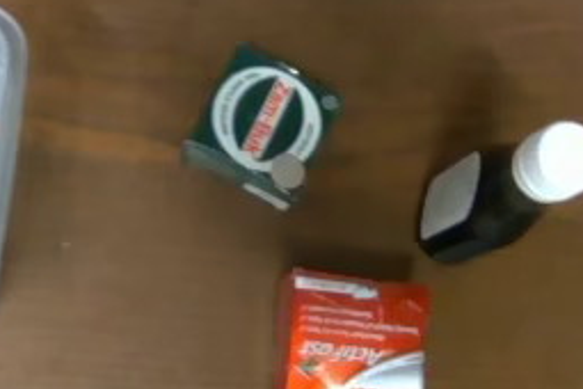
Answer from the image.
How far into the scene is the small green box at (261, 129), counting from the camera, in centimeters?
37
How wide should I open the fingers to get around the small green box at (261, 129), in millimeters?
60
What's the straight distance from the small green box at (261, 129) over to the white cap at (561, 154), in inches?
5
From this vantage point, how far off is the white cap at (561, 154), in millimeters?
298
